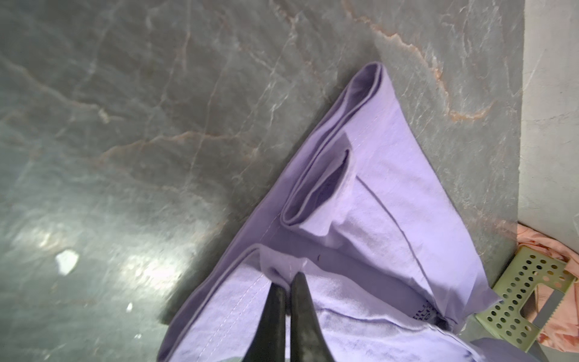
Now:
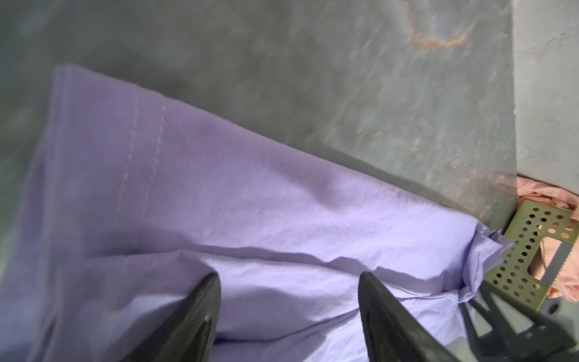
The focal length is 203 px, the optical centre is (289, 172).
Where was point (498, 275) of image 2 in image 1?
[493, 313]
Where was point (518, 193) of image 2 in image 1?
[518, 239]
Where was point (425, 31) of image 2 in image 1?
[457, 109]
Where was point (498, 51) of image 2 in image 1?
[509, 122]
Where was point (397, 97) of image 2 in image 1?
[432, 152]
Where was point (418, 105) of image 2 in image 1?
[445, 158]
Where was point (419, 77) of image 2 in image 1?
[448, 139]
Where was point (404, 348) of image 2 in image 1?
on the gripper
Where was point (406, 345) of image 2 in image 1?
on the gripper
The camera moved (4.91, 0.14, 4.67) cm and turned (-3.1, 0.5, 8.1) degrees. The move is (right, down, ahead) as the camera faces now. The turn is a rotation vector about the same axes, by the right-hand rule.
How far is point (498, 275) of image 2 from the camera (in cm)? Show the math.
Match in image 1: (493, 313)
Lens distortion: small, but non-square pixels can throw off triangulation
Estimated depth ≈ 41.5 cm
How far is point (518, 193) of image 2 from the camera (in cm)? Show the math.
Match in image 1: (518, 239)
Lens distortion: small
Without the rotation = (518, 239) rotated by (3.1, -0.5, -8.1) degrees = (518, 195)
Disparity in y = 195 - 193 = 2 px, too small to triangulate
Estimated depth ≈ 38.3 cm
